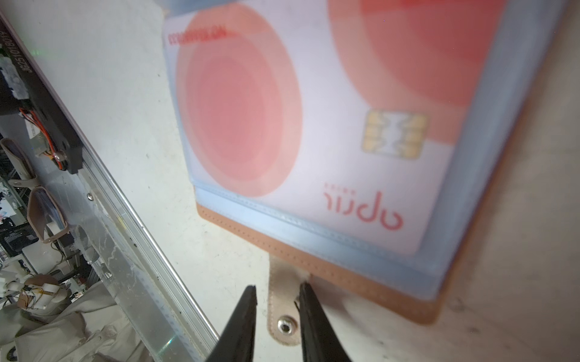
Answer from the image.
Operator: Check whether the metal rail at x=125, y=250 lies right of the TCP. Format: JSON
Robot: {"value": false}
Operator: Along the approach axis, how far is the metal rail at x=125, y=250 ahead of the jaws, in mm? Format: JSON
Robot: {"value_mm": 130}
